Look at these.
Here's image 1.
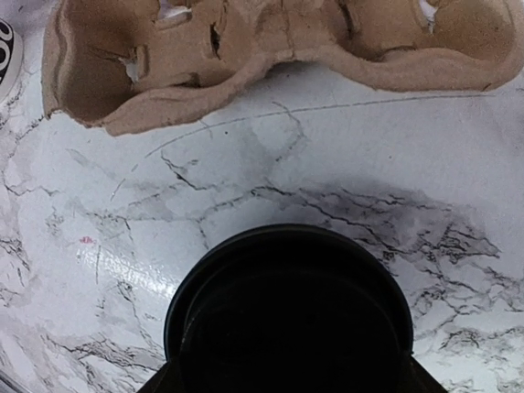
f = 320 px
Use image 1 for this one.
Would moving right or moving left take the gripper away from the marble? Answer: left
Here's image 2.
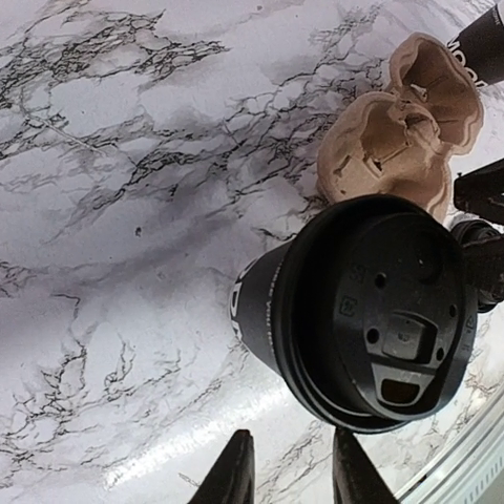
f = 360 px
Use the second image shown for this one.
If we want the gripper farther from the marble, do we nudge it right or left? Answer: right
